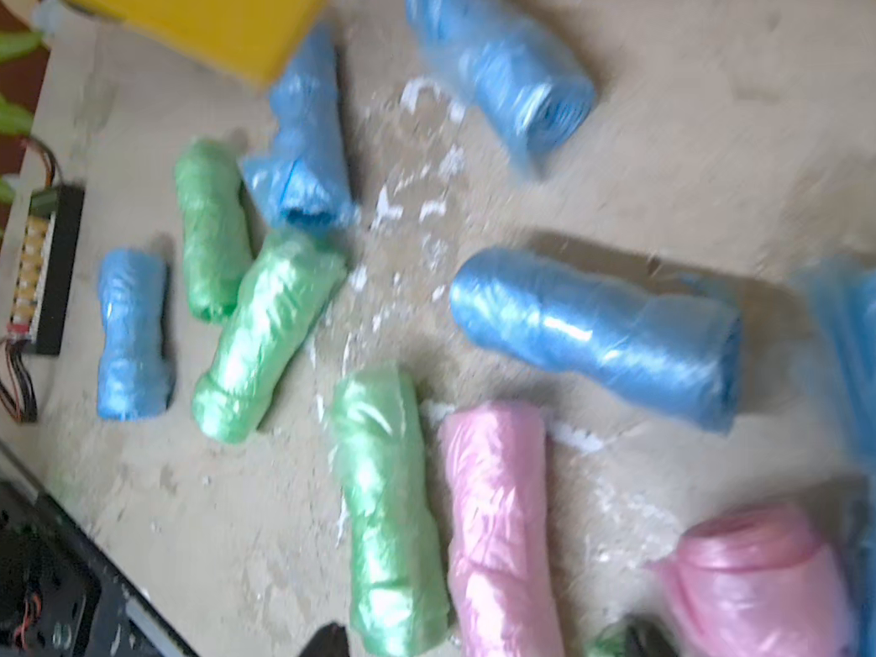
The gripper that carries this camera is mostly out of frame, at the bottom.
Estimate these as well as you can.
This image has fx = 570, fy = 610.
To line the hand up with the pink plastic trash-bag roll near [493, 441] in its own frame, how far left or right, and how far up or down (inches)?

right: 0.1 inches and down: 1.3 inches

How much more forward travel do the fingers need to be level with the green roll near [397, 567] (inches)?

3.8 inches

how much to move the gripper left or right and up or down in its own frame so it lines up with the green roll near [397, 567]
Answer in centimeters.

left: 3.4 centimeters and down: 8.7 centimeters

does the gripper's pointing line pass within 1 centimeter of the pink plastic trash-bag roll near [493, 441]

no

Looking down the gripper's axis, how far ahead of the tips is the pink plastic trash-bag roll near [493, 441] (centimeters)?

10.1 centimeters

